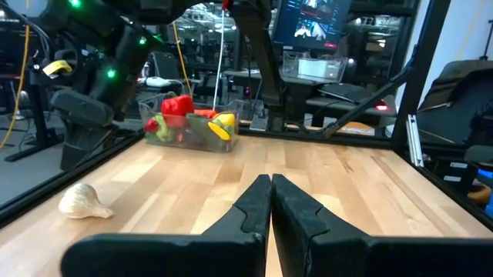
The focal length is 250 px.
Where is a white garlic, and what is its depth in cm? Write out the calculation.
Position in the image: (79, 205)
Endpoints: (86, 184), (86, 216)
Size in the image = 216 - 184 = 32 px
True size: about 4.5 cm
Distance from the camera = focal length * true size / size in the image = 250 * 4.5 / 32 = 35.2 cm
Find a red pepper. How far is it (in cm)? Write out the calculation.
Position in the image: (177, 106)
Endpoints: (161, 111), (192, 111)
Size in the image = 192 - 161 = 31 px
True size: about 7.8 cm
Distance from the camera = focal length * true size / size in the image = 250 * 7.8 / 31 = 62.9 cm
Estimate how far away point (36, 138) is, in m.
2.657
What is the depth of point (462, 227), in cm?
39.9
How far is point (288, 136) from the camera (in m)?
0.754
